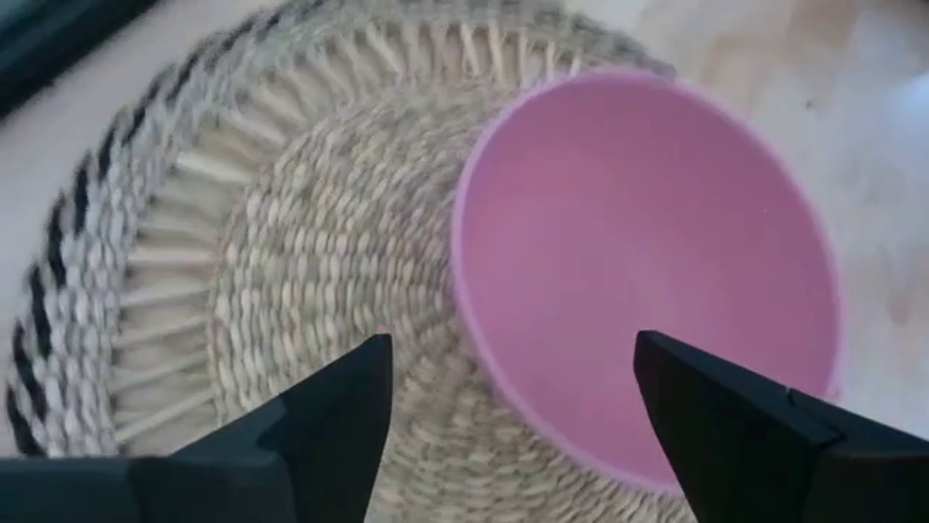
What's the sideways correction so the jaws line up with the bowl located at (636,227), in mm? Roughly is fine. right: 67
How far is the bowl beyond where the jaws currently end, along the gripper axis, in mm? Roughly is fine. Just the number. 114
